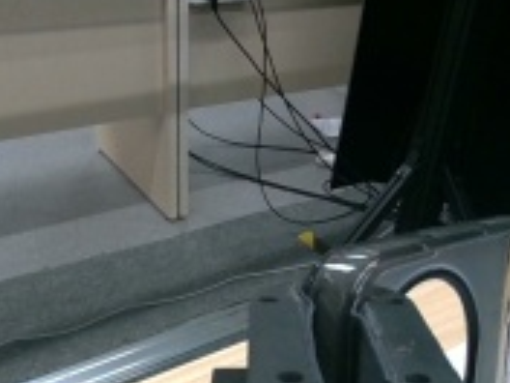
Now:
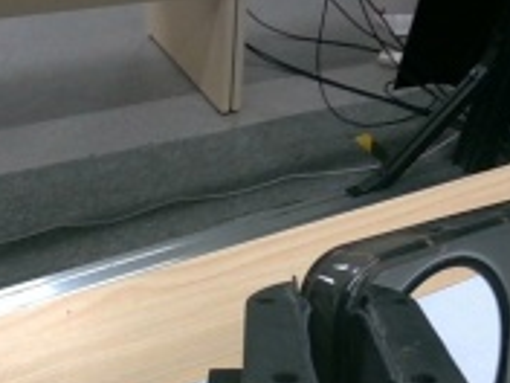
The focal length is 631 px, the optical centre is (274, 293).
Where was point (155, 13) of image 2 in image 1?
[103, 129]
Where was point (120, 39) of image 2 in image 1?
[71, 155]
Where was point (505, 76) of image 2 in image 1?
[429, 174]
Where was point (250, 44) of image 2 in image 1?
[194, 154]
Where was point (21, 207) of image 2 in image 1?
out of view
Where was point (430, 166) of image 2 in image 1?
hidden
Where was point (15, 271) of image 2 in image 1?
out of view
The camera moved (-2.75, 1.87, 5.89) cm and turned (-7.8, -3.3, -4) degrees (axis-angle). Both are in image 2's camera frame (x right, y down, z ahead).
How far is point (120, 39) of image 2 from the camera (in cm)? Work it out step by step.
Match in image 1: (71, 155)
Lens distortion: small
Corrected for the turn = (71, 155) rotated by (7.8, 3.3, 4) degrees = (116, 52)
Parallax in y = 52 - 39 = 13 px
Pixels from centre = 52 - 293 = -241 px
Depth = (focal length * move down - pixels from centre * move ahead) / parallax = (631 * 1.87 - (-241) * 5.89) / 13 = (1179.97 - (-1419.49)) / 13 = 2599.46 / 13 = 200.0 cm
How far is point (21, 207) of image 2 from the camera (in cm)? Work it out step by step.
Match in image 1: out of view, so can't triangulate
Depth ≈ 141.6 cm
